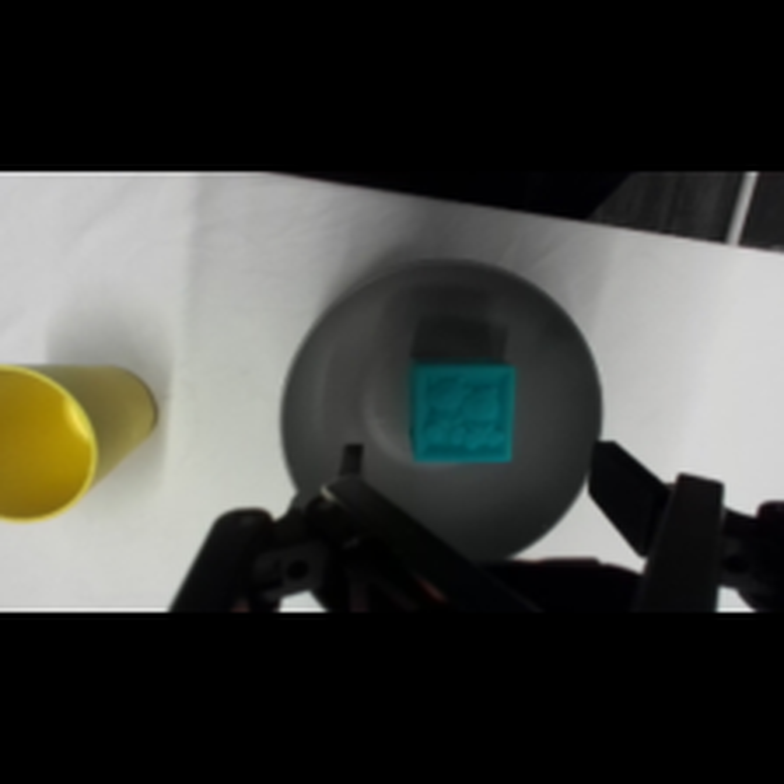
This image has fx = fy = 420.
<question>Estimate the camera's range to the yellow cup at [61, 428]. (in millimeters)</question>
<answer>269 mm</answer>
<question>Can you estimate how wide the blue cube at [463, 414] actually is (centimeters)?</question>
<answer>5.3 cm</answer>
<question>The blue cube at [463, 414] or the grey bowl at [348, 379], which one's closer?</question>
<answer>the blue cube</answer>
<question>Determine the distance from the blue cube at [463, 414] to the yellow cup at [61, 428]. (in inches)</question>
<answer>9.9 in</answer>
